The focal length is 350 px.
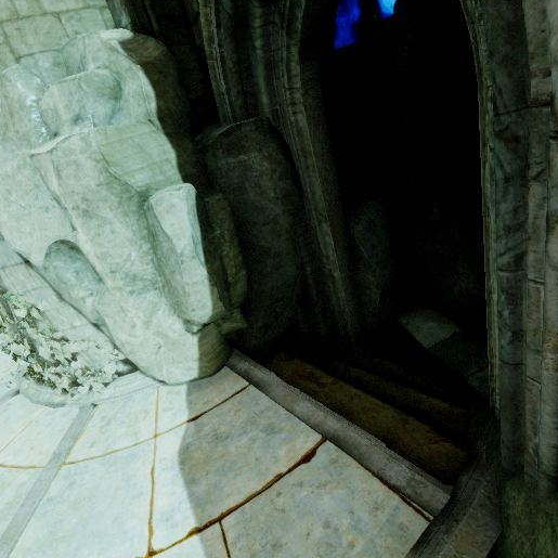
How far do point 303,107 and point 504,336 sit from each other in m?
3.36

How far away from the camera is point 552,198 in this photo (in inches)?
60.6

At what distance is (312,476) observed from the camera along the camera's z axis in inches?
147

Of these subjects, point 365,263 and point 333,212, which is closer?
point 333,212

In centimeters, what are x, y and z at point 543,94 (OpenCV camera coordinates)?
(113, -79, 147)

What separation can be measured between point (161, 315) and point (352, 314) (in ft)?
9.68

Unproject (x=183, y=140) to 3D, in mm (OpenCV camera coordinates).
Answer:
(-1215, -1768, 4244)

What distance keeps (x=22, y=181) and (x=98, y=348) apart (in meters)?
2.67

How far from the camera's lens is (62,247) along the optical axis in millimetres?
4356

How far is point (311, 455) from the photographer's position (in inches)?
154

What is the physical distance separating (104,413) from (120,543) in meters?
2.14

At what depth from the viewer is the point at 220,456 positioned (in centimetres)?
420

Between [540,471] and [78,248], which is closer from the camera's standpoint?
[540,471]

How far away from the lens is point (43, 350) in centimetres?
537

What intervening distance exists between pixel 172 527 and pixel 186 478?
49 cm

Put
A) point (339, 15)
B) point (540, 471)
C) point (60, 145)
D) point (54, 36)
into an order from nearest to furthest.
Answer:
point (540, 471) < point (60, 145) < point (54, 36) < point (339, 15)

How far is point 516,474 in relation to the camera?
2.85m

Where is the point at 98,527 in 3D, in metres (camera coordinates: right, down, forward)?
(-1.94, 2.62, 3.84)

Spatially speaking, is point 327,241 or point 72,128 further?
point 327,241

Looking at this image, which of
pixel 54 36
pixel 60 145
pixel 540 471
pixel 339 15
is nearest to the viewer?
pixel 540 471

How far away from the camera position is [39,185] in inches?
161

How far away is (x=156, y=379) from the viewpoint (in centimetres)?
553

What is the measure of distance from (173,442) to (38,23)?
5305mm
